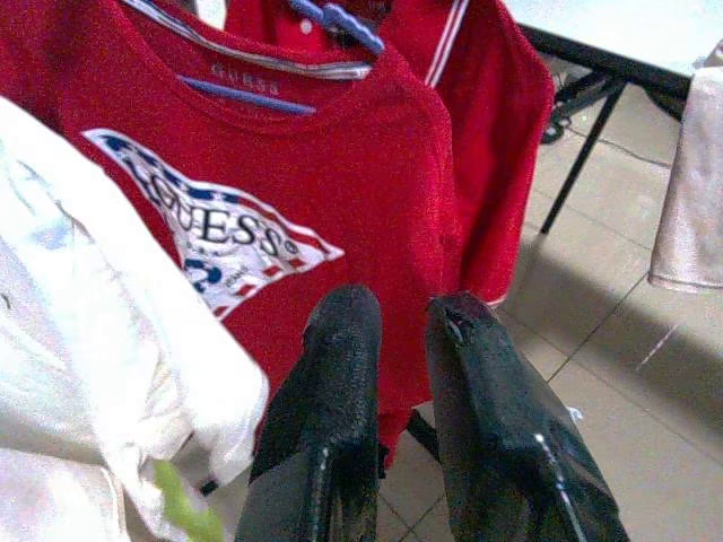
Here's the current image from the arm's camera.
**Can you see a tiled floor? Reply YES or NO.**
YES

**Determine whether the surface at (491, 35) is located at a distance greater than 20 cm from the camera. Reply YES or NO.**
YES

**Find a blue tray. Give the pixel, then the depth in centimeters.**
This image doesn't seem to have a blue tray in it.

**Does the photo show a red T-shirt? Reply YES or NO.**
YES

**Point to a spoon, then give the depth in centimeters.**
I can't answer that: there isn't a spoon in the photo.

